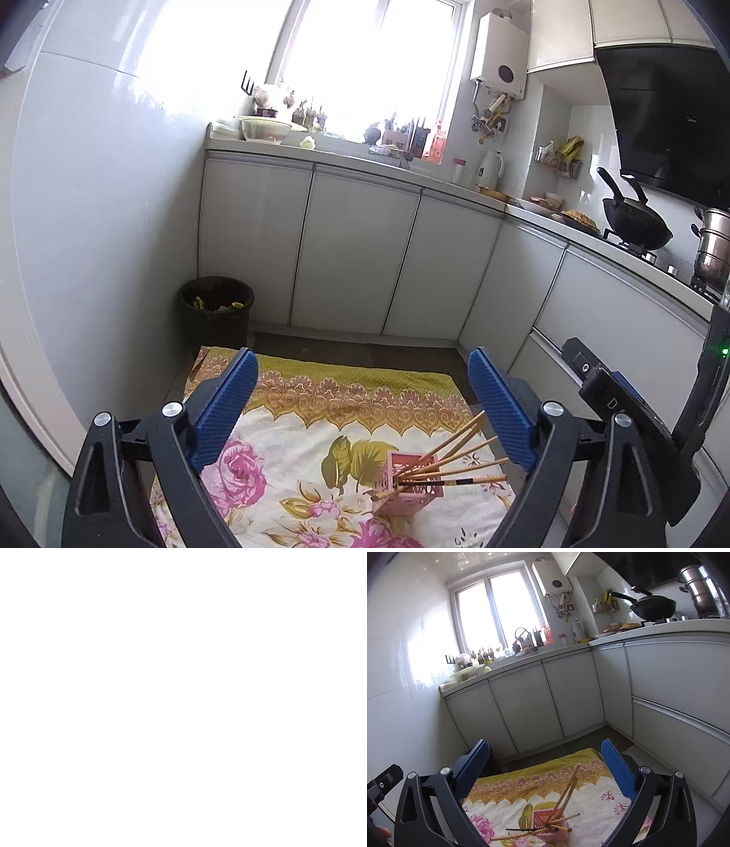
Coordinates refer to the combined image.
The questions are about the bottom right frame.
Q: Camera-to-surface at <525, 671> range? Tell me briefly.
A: The camera is 95.6 cm from the surface at <525, 671>.
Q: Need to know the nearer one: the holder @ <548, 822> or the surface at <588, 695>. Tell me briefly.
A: The holder @ <548, 822> is closer to the camera.
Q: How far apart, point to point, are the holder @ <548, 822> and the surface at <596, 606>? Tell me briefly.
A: approx 155.3 cm
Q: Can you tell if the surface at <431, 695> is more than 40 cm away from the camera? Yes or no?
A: Yes
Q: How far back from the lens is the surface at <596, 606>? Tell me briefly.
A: I'd estimate 106.1 cm.
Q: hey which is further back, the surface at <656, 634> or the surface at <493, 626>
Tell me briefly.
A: The surface at <493, 626> is further away.
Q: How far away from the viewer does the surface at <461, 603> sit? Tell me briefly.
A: I'd say 125.6 cm.
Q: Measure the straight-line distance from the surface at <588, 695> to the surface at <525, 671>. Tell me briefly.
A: 53.4 cm
